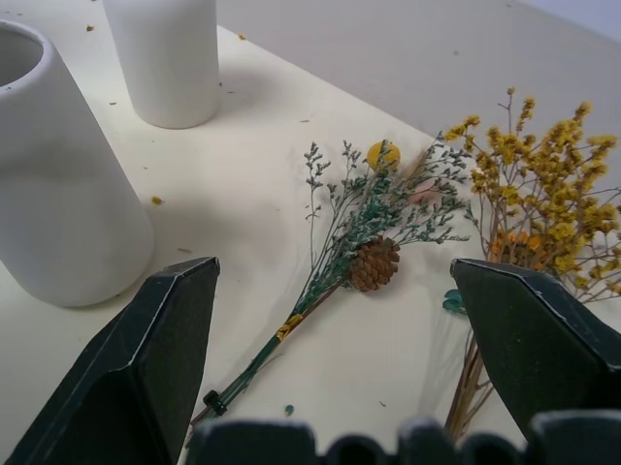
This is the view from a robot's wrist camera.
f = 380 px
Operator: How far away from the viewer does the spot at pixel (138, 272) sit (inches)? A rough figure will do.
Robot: 9 in
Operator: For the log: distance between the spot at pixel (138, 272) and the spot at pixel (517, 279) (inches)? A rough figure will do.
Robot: 8 in
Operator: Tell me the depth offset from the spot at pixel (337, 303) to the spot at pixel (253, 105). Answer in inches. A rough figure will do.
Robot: 4 in
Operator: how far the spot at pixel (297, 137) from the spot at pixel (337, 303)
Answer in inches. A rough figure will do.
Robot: 6 in
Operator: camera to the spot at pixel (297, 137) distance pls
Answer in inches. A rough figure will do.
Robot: 14 in
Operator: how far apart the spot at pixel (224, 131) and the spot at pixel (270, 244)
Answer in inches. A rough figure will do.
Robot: 5 in
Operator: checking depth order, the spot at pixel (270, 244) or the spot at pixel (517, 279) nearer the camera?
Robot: The spot at pixel (517, 279)
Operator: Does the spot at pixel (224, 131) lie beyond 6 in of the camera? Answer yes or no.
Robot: Yes
